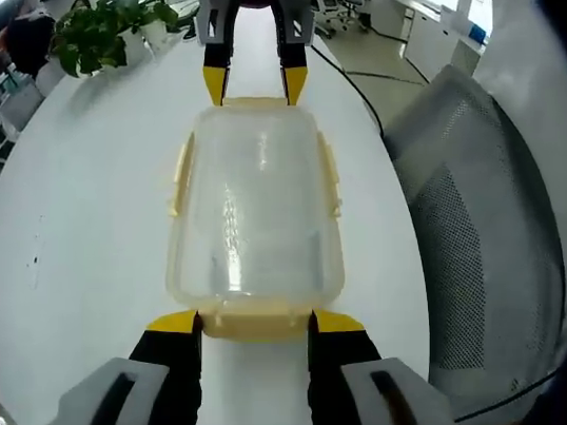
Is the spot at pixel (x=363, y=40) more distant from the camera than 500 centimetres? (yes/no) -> no
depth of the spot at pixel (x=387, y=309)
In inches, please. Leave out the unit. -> 8.0
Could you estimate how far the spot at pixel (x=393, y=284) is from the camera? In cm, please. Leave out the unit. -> 21.6
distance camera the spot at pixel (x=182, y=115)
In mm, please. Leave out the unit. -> 324
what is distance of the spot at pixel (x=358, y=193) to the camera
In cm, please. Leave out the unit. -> 26.3
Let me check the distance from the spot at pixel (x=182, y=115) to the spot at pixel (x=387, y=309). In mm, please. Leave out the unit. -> 405
